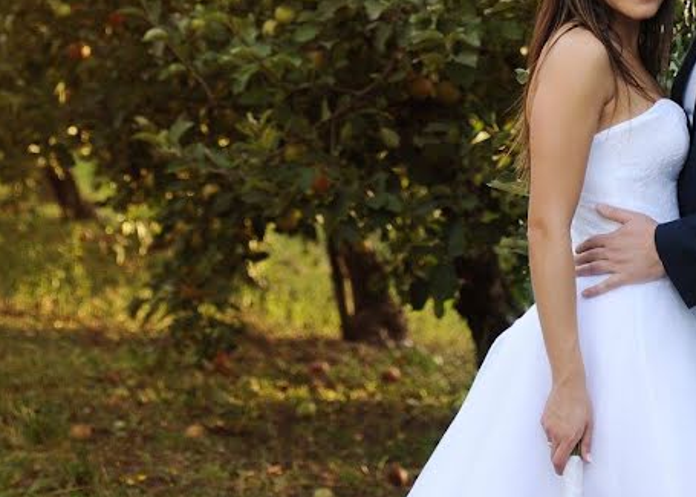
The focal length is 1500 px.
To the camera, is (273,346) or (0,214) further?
(0,214)

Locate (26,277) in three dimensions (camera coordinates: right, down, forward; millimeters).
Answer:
(-2196, 197, 10420)

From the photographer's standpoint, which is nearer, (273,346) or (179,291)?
(179,291)

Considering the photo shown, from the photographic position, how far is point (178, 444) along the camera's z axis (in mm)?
6236

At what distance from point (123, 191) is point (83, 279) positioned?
12.7ft

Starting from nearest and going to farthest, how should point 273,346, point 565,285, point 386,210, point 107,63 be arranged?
point 565,285, point 386,210, point 107,63, point 273,346

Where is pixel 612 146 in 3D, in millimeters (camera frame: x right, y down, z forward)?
(473, -183, 2649)

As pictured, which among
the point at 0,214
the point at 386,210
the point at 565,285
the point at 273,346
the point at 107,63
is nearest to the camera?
the point at 565,285

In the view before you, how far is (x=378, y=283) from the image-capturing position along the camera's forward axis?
596 centimetres

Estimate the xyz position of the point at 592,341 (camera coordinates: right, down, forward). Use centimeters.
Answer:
(44, 17, 265)

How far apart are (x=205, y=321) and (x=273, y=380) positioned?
1330mm

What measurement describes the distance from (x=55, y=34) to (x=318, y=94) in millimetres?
1669

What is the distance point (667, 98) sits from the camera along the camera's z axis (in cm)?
273

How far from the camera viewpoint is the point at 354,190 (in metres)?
4.85

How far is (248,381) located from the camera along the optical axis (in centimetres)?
758

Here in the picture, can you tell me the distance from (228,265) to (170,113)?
2.16ft

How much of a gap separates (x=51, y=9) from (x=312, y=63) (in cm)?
187

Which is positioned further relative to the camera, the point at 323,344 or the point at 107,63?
the point at 323,344

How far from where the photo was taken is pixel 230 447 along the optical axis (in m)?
6.32

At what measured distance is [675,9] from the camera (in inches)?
119

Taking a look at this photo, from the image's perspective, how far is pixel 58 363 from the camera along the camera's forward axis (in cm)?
786

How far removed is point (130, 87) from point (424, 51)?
184 centimetres

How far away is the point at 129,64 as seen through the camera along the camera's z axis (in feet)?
19.6
